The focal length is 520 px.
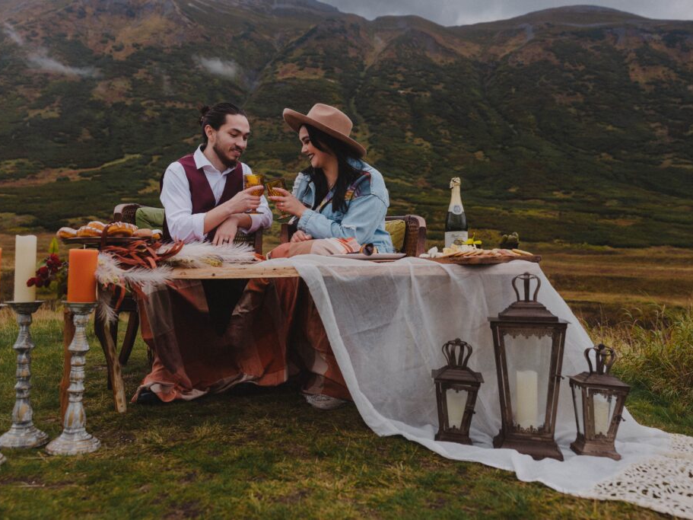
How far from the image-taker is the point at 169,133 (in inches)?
2396

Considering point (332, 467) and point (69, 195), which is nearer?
point (332, 467)

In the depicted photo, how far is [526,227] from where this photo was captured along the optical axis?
105ft

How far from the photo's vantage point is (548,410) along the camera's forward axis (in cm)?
233

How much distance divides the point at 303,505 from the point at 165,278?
108 centimetres

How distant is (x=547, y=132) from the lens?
223 ft

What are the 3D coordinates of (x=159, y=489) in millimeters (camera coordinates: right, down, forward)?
(-692, 849, 1919)

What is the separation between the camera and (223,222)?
3201 millimetres

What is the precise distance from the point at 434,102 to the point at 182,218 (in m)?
75.0

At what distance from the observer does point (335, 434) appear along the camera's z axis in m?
2.59

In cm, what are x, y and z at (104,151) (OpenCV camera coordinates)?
(-2544, -1136, 5445)

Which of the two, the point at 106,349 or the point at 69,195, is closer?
the point at 106,349

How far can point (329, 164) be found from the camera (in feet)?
11.2

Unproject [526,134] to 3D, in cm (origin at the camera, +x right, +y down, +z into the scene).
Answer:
(2262, -1577, 6651)

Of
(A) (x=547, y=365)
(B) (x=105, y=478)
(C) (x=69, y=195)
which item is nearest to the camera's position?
(B) (x=105, y=478)

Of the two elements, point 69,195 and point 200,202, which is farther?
point 69,195

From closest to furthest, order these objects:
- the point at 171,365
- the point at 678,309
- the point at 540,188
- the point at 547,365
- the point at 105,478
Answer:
the point at 105,478 → the point at 547,365 → the point at 171,365 → the point at 678,309 → the point at 540,188

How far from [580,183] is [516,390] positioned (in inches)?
2136

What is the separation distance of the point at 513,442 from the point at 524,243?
27.7m

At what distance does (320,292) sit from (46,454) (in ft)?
4.45

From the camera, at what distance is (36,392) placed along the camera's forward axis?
3.24 meters

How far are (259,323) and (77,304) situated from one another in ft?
4.04

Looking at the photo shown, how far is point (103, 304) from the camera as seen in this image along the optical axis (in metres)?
2.21
